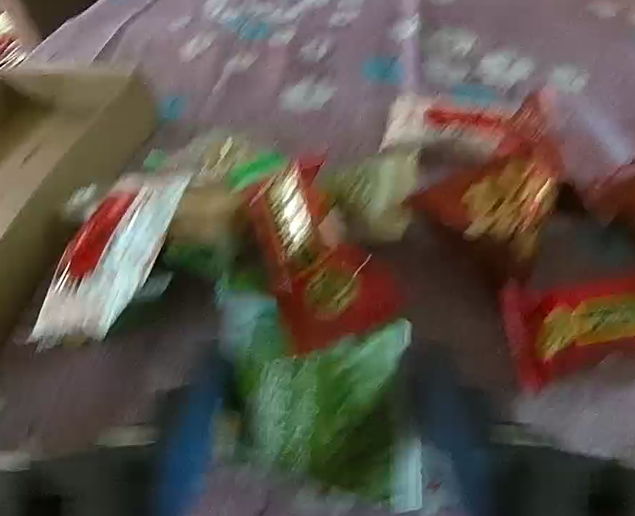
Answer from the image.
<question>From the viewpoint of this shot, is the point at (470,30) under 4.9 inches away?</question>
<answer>Nope.</answer>
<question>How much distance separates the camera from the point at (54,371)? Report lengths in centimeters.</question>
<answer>~15.7 centimeters.</answer>
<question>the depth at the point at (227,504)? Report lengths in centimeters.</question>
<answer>~11.9 centimeters.</answer>
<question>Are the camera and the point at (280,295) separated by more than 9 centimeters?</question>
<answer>Yep.</answer>
